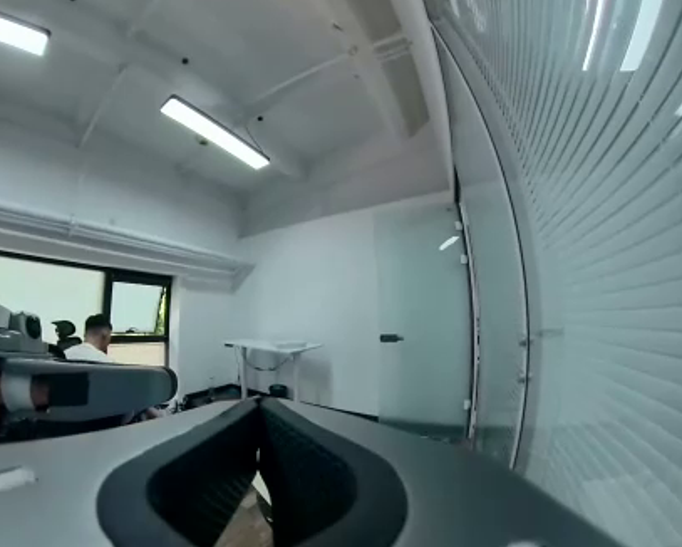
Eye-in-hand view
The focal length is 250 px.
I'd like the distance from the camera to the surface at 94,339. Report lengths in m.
1.012m

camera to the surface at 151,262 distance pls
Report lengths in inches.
94.7in

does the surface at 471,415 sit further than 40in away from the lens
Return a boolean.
true

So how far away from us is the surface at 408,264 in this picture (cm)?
262.5cm

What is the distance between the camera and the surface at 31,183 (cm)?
112.8cm

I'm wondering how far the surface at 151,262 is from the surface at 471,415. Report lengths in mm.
3752mm

